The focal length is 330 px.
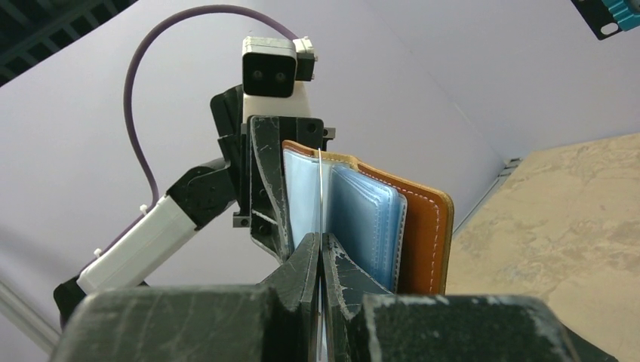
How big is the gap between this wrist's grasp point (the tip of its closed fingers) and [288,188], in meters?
0.055

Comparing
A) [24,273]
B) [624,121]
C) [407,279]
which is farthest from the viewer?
[24,273]

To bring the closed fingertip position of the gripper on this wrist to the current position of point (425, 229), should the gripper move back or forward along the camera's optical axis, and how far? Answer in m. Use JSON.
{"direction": "back", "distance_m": 0.048}

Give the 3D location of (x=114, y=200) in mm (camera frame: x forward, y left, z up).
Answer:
(687, 448, -33)

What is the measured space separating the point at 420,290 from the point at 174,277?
0.719 meters

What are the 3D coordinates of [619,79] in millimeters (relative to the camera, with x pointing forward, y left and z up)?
(537, -486, 176)

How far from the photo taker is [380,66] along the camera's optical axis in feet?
2.762

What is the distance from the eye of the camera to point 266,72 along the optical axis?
0.843 ft

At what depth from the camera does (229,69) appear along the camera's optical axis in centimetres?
74.5

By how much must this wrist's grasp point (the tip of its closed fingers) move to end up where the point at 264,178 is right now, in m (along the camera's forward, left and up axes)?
(0.089, 0.043, 0.031)

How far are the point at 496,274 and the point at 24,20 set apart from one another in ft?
12.140

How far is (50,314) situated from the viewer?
0.655 meters

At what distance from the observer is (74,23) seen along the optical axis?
8.788 ft

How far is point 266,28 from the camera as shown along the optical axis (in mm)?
767

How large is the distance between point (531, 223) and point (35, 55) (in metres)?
3.566

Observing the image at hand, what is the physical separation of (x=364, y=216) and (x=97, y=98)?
0.786 m

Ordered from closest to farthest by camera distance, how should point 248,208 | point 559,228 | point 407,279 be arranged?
point 407,279, point 248,208, point 559,228

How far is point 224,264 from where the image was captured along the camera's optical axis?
729mm

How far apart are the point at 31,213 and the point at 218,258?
38.0cm

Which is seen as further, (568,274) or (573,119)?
(573,119)

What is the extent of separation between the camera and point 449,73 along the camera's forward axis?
0.816 m

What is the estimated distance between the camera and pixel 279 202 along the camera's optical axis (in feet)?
0.737

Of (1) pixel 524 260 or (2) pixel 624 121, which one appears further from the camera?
(2) pixel 624 121

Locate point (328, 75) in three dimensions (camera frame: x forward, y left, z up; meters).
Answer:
(0.811, -0.006, 0.274)

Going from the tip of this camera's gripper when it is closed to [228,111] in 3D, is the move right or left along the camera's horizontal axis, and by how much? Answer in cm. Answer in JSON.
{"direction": "left", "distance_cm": 10.1}

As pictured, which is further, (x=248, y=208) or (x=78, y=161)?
(x=78, y=161)

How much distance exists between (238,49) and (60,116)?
1.300 feet
